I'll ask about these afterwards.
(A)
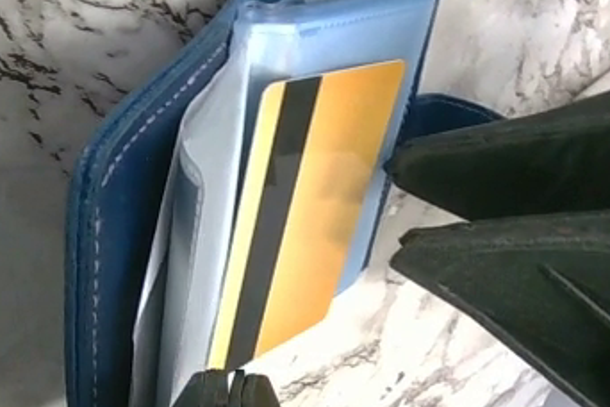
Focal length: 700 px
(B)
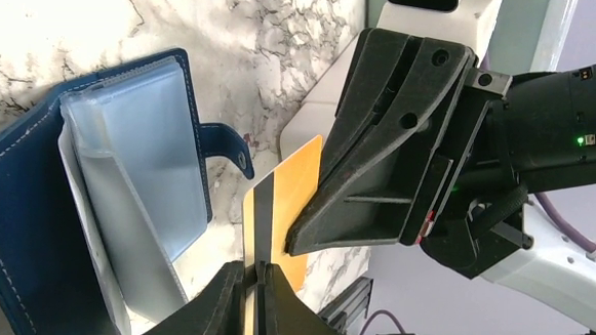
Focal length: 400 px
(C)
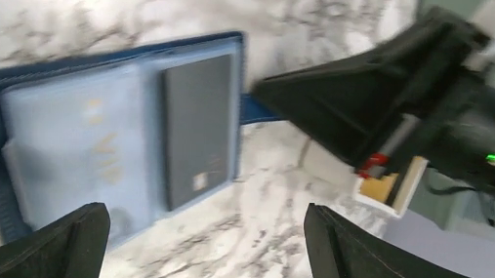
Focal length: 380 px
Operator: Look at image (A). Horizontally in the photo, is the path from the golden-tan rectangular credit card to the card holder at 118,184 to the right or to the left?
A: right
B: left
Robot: B
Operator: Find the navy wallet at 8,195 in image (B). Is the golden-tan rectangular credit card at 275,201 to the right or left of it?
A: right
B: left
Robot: A
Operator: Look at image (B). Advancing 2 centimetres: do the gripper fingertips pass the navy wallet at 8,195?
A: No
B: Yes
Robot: B
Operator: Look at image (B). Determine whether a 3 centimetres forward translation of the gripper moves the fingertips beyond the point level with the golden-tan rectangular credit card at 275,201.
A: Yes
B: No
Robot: A
